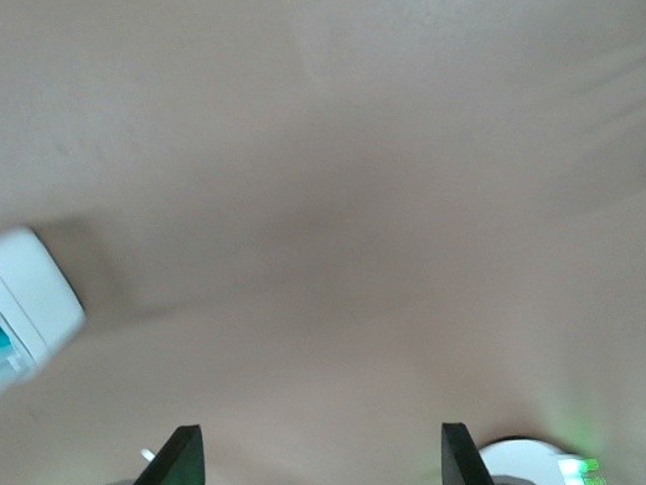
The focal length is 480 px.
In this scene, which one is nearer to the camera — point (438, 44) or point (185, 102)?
point (438, 44)

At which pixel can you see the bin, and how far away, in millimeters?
[16,299], 550 millimeters

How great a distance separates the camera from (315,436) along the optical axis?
0.71 meters

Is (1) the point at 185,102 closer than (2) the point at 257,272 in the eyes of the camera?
Yes

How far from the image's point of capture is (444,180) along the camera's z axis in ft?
1.79

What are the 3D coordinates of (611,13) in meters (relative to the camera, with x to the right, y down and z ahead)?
(0.287, -0.228, 0.464)

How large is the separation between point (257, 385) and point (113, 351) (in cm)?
20.8

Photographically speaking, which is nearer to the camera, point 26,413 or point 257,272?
point 257,272

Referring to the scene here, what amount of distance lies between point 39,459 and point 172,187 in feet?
1.81

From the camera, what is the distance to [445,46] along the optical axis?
495 mm

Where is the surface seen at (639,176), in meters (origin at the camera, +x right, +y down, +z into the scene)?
(0.357, -0.075, 0.519)

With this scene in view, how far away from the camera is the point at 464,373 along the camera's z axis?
64.3 cm

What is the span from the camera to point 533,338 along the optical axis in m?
0.61

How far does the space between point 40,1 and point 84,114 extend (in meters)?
0.12

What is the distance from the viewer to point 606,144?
1.676 ft

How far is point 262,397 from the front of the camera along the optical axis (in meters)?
0.69

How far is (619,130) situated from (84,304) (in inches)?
27.24

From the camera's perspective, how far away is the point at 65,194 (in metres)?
0.60
